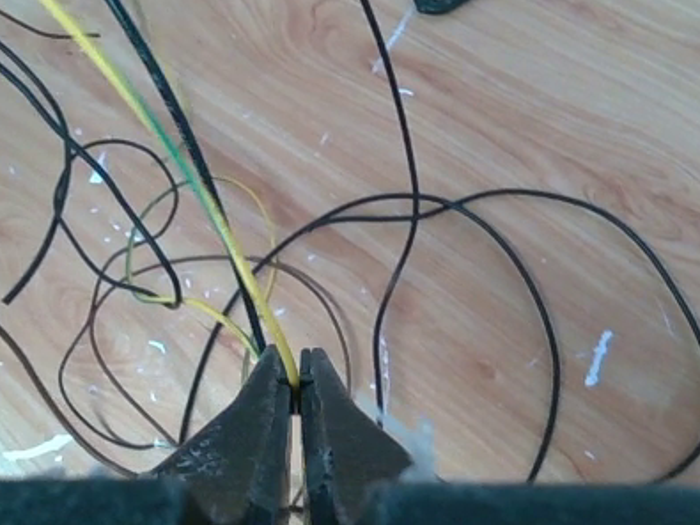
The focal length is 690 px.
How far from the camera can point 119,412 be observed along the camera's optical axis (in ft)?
1.00

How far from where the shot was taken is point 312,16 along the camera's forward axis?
0.37 meters

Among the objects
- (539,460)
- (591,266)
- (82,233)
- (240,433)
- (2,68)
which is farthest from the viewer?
(2,68)

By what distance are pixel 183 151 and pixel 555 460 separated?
22.6 centimetres

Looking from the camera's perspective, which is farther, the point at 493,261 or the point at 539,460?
the point at 493,261

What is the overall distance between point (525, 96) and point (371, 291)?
12.4cm

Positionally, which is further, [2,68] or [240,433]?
[2,68]

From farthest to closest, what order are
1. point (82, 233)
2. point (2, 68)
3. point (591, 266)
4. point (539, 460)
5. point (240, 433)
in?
1. point (2, 68)
2. point (82, 233)
3. point (591, 266)
4. point (539, 460)
5. point (240, 433)

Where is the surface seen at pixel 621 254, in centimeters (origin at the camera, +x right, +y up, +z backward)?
(12.0, 0.3, -31.6)

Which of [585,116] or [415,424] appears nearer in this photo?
[415,424]

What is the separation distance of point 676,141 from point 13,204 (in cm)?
32.6

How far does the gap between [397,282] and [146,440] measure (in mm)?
133

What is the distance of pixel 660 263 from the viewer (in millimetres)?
307

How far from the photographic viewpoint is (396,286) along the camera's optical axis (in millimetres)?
317

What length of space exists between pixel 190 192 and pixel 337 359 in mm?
112

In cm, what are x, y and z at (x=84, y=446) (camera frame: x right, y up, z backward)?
(-12.0, -8.3, -30.0)

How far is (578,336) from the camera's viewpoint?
30.5 cm

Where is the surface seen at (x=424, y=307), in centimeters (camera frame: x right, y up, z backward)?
(3.3, -2.0, -31.3)

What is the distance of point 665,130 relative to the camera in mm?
334

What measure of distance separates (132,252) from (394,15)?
0.18 meters

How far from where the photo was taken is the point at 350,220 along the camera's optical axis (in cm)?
32.8

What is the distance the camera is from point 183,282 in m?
0.32

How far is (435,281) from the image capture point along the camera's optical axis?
316 mm
